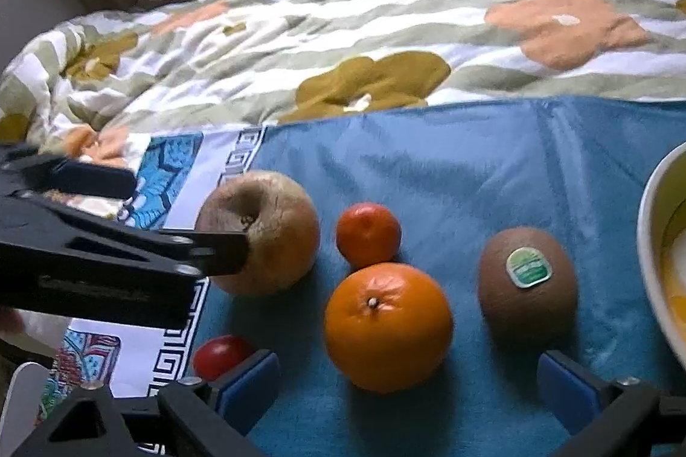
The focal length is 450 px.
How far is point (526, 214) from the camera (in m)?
0.26
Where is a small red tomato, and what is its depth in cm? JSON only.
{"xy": [220, 353], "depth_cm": 22.0}
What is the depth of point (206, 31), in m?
0.90
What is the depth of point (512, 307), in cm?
19.8
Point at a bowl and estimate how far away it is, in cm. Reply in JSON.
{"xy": [670, 184], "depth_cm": 22.5}
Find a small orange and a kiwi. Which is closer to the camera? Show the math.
Small orange: pixel (368, 230), depth ≈ 24.2 cm
Kiwi: pixel (526, 296), depth ≈ 19.6 cm
Comparison: 19.6 < 24.2
Closer to the camera: kiwi
